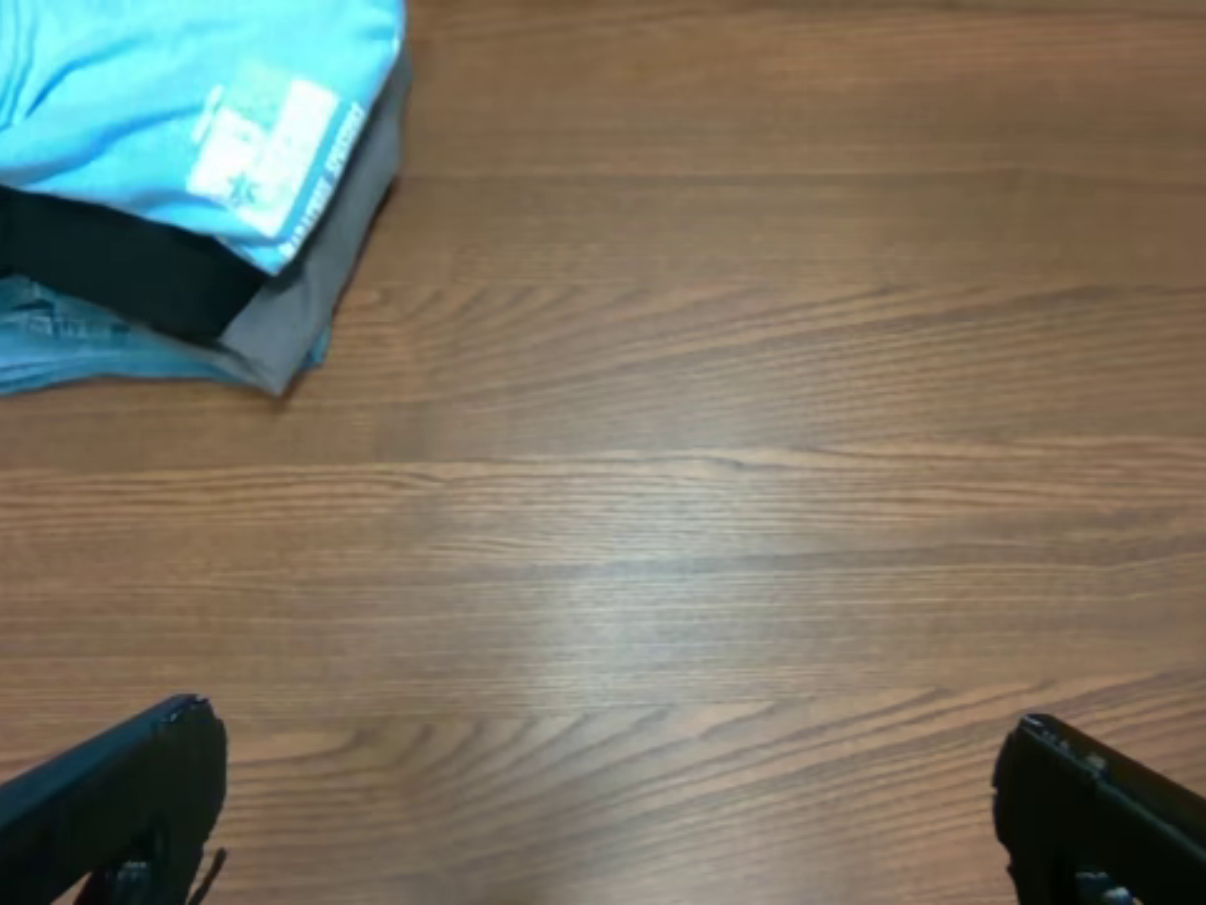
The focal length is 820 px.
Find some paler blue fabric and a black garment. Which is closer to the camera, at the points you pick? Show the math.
Paler blue fabric: pixel (23, 348), depth ~ 49.2 cm
Black garment: pixel (64, 240), depth ~ 43.0 cm
Comparison: 43.0 < 49.2
Closer: black garment
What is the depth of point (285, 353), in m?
0.479
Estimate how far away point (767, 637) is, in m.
0.516
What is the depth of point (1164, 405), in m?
0.592
